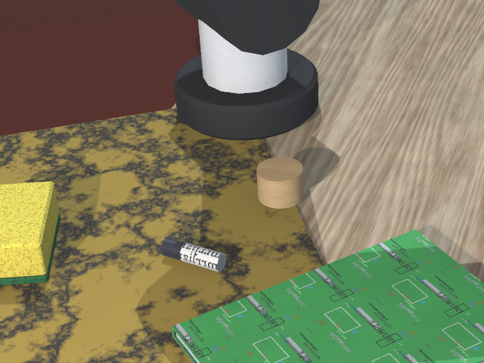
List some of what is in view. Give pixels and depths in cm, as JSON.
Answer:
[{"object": "cylinder", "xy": [280, 182], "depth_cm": 85.6}]

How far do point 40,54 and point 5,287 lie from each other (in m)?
2.630

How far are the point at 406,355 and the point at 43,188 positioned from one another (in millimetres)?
322

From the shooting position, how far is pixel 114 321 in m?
0.762

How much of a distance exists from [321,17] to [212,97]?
0.899 feet

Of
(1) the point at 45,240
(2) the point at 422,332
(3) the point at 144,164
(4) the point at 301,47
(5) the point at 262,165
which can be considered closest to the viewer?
(2) the point at 422,332

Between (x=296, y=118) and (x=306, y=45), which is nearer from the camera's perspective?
(x=296, y=118)

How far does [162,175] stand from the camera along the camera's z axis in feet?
3.026

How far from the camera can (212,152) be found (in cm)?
95.1

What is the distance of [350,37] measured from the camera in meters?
1.139

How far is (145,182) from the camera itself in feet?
3.001

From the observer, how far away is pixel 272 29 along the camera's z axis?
3.025ft

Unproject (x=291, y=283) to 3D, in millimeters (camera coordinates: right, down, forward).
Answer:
(36, 73, 771)

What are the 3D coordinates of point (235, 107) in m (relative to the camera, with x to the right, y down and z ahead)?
(-0.006, -0.066, 0.947)

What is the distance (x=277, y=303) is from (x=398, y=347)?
0.093 meters

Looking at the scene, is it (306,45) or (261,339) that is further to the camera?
(306,45)

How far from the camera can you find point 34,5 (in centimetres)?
367.9

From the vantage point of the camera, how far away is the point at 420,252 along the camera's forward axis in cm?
79.3
